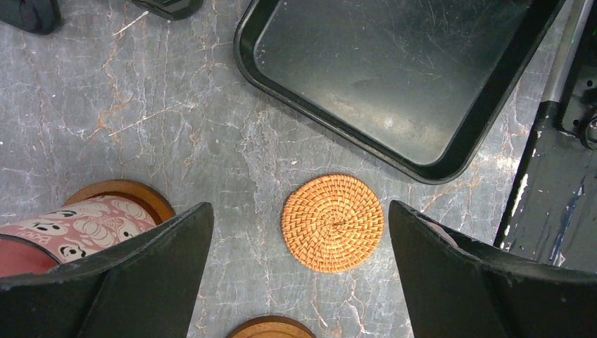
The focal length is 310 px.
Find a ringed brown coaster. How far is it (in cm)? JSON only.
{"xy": [332, 215], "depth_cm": 29.4}
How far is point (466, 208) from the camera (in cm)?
31.1
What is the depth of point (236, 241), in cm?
29.5
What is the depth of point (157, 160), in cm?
28.2
